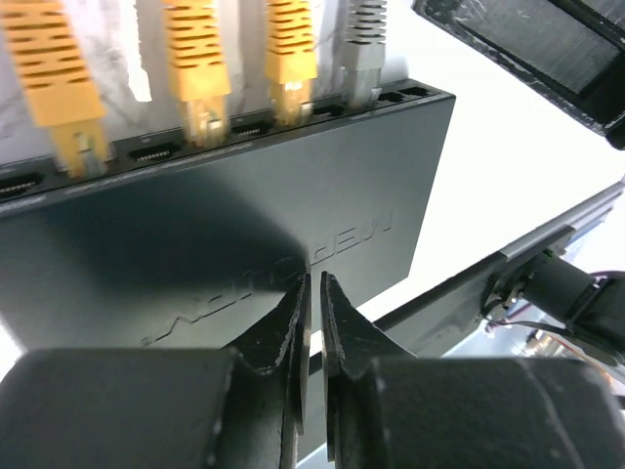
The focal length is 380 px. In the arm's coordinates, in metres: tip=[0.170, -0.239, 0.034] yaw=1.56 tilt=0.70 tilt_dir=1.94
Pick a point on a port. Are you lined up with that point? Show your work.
Port: pixel (161, 151)
Where the gripper would land, going straight down: (308, 279)
Error right in the image ≈ -0.040 m
Error up in the image ≈ 0.062 m
Image right, in the arm's axes = (cos(yaw), sin(yaw)) = (cos(1.56), sin(1.56)) = (0.011, 1.000)
Image up, in the arm's axes = (-sin(yaw), cos(yaw)) = (-1.000, 0.011)
Move = error right × image right + error up × image up = -0.040 × (0.011, 1.000) + 0.062 × (-1.000, 0.011) = (-0.062, -0.039) m
Target = tip + move = (0.170, -0.239) + (-0.062, -0.039) = (0.108, -0.278) m
Length of the move = √((-0.062)² + (-0.039)²) = 0.073 m
Lined up (within 0.02 m)? 0.073 ≥ 0.02, so no
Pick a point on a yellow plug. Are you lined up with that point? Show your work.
Yellow plug: pixel (60, 88)
Where the gripper would land, going straight down: (308, 279)
Error right in the image ≈ -0.057 m
Error up in the image ≈ 0.081 m
Image right, in the arm's axes = (cos(yaw), sin(yaw)) = (cos(1.56), sin(1.56)) = (0.011, 1.000)
Image up, in the arm's axes = (-sin(yaw), cos(yaw)) = (-1.000, 0.011)
Move = error right × image right + error up × image up = -0.057 × (0.011, 1.000) + 0.081 × (-1.000, 0.011) = (-0.082, -0.056) m
Target = tip + move = (0.170, -0.239) + (-0.082, -0.056) = (0.088, -0.295) m
Length of the move = √((-0.082)² + (-0.056)²) = 0.099 m
Lined up (within 0.02 m)? 0.099 ≥ 0.02, so no
